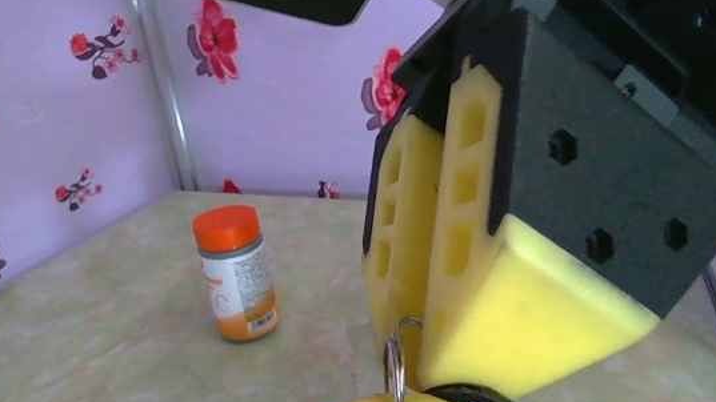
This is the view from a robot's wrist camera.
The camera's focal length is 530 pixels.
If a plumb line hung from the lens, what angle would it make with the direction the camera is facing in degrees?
68°

